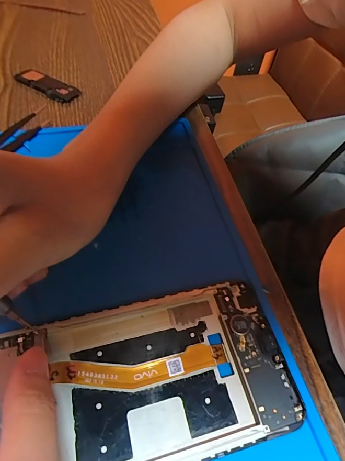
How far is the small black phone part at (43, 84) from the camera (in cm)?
27.3
